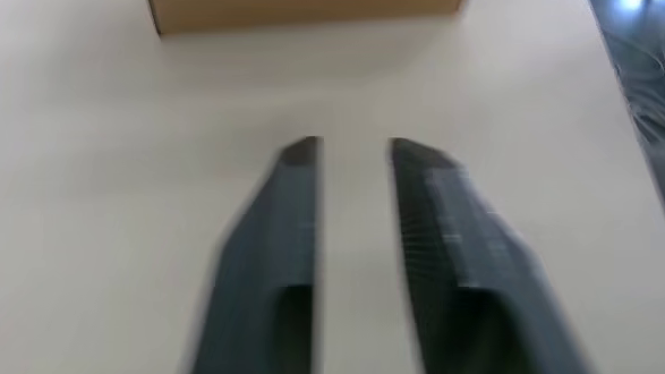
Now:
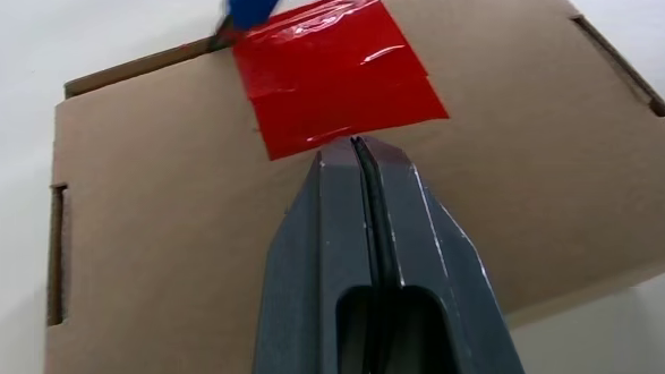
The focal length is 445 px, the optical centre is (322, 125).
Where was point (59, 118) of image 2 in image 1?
out of view
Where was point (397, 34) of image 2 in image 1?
out of view
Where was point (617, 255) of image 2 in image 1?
out of view
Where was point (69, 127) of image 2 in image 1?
out of view
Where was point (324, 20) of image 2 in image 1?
out of view
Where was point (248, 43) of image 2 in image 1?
out of view
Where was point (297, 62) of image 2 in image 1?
out of view
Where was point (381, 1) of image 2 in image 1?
out of view
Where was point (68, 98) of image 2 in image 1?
out of view
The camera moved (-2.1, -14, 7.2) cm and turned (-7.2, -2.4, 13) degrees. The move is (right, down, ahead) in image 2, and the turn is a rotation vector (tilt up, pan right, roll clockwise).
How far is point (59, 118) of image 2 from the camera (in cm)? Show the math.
Same point in image 1: out of view, so can't triangulate
Depth ≈ 12.9 cm
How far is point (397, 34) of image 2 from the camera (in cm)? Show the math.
Same point in image 1: out of view, so can't triangulate
Depth ≈ 12.5 cm
